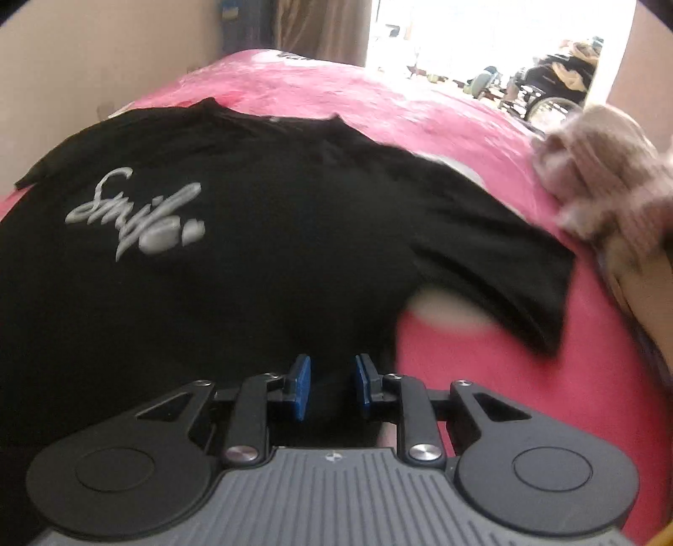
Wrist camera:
Tell me the distance from the viewpoint to the surface at (425, 288).
20 cm
what depth is the surface at (358, 279) at
19 cm
Depth estimate for the surface at (271, 384), please.
9 cm
Determine whether the surface at (522, 136) is positioned at a distance of less than 90 cm from the camera.
yes
